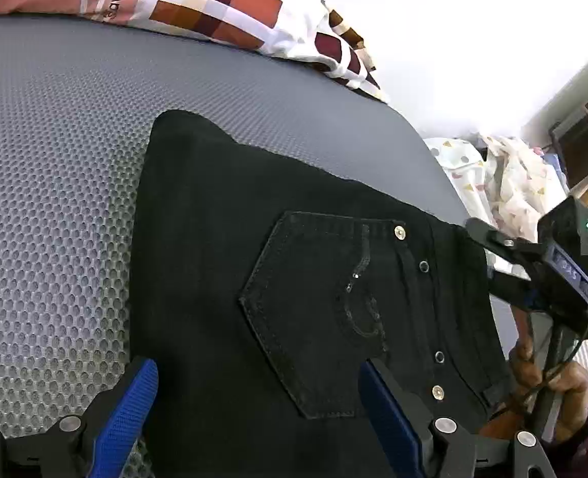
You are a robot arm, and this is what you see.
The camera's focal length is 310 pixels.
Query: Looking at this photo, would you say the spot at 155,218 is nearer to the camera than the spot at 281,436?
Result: no
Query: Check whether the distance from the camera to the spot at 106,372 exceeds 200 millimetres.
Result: no
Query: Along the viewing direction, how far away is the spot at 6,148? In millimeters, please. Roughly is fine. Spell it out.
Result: one hundred thirty-seven millimetres
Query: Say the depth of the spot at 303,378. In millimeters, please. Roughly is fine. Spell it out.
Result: one hundred thirty-eight millimetres
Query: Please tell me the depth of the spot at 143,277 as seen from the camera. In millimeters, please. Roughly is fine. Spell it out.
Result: one hundred twenty-nine millimetres
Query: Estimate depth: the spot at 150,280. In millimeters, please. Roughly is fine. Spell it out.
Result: one hundred twenty-eight millimetres
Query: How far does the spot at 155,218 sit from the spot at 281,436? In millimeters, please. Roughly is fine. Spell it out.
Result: one hundred twenty millimetres
